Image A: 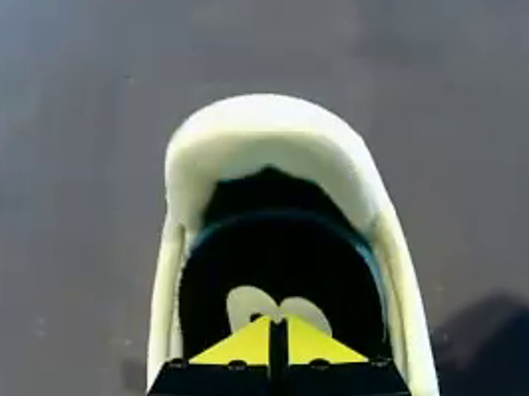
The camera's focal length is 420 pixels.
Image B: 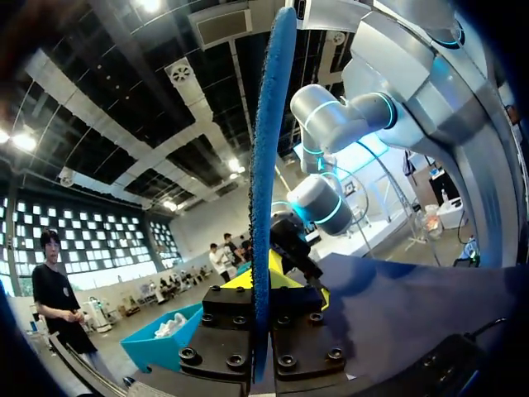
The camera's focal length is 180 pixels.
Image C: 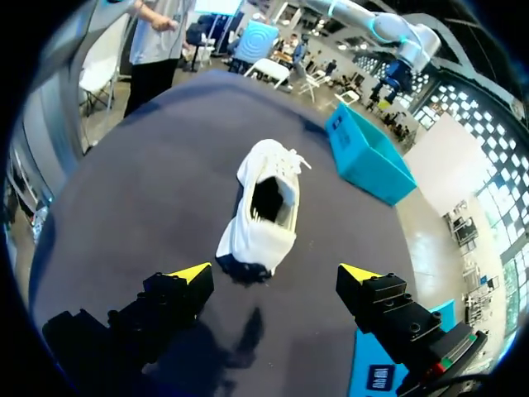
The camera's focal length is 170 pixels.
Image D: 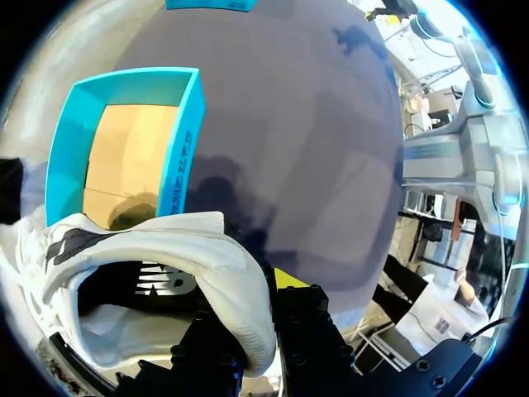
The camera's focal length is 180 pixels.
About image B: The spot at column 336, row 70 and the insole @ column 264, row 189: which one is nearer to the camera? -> The insole @ column 264, row 189.
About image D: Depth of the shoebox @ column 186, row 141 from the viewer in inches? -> Around 9.7 in.
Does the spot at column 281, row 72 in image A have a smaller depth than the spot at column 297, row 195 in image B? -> Yes.
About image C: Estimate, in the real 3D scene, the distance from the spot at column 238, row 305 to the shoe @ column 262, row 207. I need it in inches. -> Around 5.9 in.
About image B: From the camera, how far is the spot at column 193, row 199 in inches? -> Around 305.5 in.
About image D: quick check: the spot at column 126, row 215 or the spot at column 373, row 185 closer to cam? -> The spot at column 126, row 215.
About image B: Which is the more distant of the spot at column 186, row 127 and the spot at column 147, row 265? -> The spot at column 147, row 265.
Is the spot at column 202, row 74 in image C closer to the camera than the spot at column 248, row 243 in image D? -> No.
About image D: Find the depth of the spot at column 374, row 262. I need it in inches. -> Around 18.6 in.
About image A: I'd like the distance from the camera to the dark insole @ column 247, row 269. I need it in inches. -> Around 4.2 in.
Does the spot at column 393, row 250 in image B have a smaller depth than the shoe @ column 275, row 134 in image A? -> No.
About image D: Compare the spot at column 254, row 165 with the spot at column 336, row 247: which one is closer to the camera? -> The spot at column 254, row 165.
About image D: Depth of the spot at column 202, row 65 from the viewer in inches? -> Around 11.8 in.
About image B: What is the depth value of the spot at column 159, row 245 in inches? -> Around 283.1 in.
